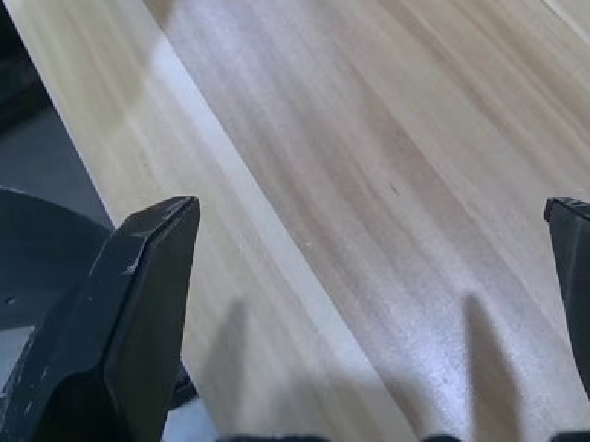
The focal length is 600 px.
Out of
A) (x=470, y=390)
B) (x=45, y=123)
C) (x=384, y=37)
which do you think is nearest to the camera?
(x=470, y=390)

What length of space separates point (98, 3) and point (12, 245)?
0.163 metres

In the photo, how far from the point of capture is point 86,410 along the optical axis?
84 mm

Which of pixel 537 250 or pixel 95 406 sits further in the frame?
pixel 537 250

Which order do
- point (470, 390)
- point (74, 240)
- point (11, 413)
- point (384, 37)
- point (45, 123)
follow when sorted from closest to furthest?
point (11, 413) < point (470, 390) < point (384, 37) < point (74, 240) < point (45, 123)

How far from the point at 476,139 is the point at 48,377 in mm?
173

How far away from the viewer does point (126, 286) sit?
0.311 feet

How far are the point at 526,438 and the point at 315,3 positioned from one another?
17.9 centimetres

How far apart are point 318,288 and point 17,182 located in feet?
2.699

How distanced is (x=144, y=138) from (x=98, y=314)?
0.156 meters

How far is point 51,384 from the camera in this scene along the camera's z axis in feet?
0.260

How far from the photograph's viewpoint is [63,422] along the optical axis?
0.080m

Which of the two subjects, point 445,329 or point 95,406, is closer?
point 95,406

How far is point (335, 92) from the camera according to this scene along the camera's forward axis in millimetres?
230

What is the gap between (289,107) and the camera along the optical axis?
23.1 cm

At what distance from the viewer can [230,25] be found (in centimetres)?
24.8

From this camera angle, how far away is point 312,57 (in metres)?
0.237

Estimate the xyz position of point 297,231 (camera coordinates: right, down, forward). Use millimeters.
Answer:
(1, 3, 214)

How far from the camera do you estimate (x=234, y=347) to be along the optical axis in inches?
8.02

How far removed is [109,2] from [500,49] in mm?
166

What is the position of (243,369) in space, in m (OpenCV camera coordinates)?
(-0.016, 0.048, 0.201)

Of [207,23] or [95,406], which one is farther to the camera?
[207,23]

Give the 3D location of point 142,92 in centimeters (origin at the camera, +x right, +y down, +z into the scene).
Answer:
(-6.0, -5.2, 24.3)
